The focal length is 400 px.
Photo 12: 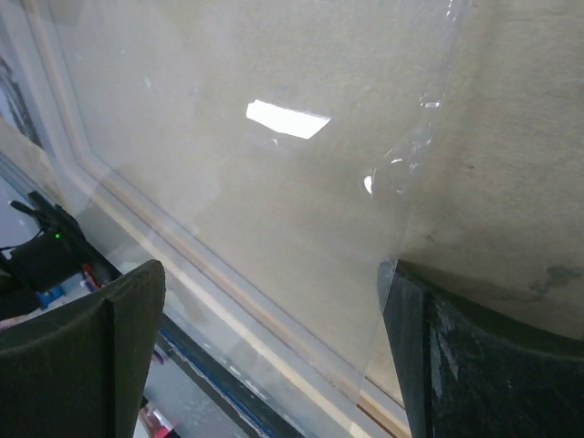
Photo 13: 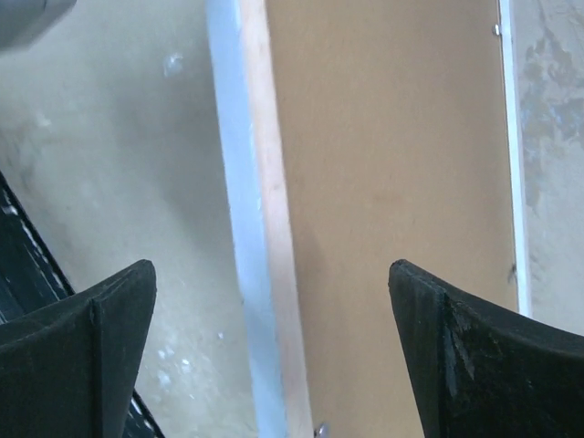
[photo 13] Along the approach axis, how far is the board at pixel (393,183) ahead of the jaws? Estimated 7.2 centimeters.
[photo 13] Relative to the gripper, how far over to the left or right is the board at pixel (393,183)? Maybe 6.6 centimeters to the right.
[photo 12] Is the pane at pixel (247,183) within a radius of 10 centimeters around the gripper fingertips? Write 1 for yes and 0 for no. 1
